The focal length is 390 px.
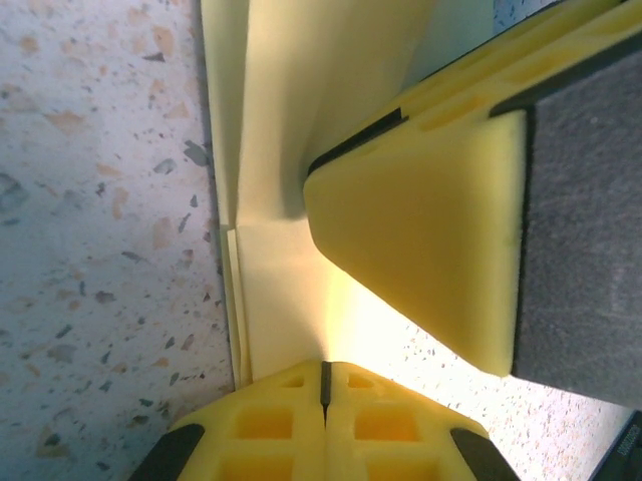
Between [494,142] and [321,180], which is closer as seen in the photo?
[494,142]

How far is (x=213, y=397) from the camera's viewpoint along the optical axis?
7.8 cm

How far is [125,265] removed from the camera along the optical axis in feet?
0.21

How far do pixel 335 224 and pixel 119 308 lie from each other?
38mm

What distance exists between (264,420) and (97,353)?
1.20 inches

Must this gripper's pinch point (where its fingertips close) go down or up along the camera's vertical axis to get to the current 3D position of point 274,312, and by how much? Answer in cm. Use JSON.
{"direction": "up", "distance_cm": 1.9}

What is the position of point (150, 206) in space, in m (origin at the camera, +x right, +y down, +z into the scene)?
(-0.028, -0.005, 0.064)

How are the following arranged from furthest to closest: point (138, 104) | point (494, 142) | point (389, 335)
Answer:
point (389, 335), point (138, 104), point (494, 142)

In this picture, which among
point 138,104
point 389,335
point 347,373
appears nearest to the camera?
point 138,104

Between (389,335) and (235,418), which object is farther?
(389,335)

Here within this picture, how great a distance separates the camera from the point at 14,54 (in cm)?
5.1

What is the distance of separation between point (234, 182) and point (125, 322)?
0.099 feet

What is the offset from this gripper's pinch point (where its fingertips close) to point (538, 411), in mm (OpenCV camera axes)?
(110, 54, 105)

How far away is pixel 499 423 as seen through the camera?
17.0 centimetres

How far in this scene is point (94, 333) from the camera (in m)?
0.06

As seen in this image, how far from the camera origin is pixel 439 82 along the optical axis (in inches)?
2.94

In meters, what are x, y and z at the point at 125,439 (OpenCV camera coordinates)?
(-0.034, 0.035, 0.068)

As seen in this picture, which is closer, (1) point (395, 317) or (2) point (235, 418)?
(2) point (235, 418)

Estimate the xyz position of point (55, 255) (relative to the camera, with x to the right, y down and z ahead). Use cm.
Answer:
(-3.9, 0.2, 5.7)

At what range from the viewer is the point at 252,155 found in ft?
0.24

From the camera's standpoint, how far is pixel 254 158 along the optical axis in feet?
0.24

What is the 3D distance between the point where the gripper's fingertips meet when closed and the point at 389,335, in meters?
0.03

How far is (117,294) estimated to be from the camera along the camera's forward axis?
0.208ft

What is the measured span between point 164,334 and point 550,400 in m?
0.22

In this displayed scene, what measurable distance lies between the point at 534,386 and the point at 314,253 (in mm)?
162

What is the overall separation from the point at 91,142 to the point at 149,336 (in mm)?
33

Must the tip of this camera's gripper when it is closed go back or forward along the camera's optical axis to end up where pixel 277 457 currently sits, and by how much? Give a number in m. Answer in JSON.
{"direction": "back", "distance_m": 0.037}
